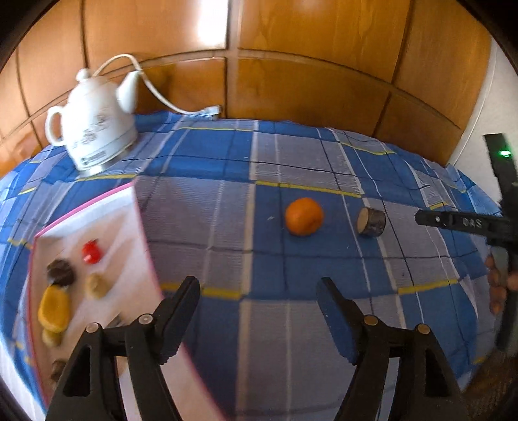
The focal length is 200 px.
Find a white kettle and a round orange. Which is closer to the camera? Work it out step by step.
White kettle: at (106, 124), depth ≈ 22.3 cm
Round orange: at (304, 214), depth ≈ 19.9 cm
Comparison: 19.9 < 22.3
Answer: round orange
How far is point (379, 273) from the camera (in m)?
0.196
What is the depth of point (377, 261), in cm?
20.5
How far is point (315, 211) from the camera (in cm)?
20.1
